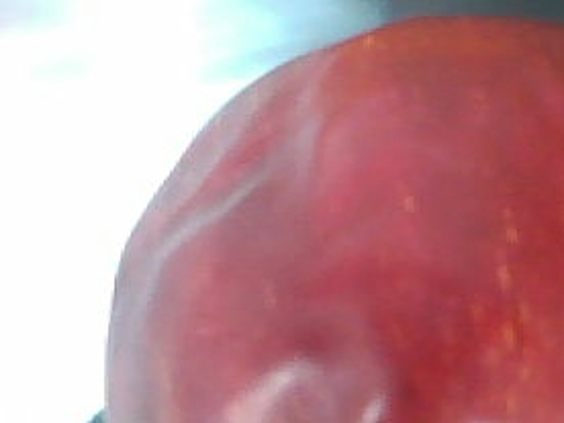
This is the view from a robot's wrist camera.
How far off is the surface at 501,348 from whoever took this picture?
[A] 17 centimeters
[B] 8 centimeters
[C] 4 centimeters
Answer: B
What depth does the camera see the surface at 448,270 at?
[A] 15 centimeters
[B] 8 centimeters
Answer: B
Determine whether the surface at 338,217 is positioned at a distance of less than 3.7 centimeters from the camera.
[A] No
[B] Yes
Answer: A
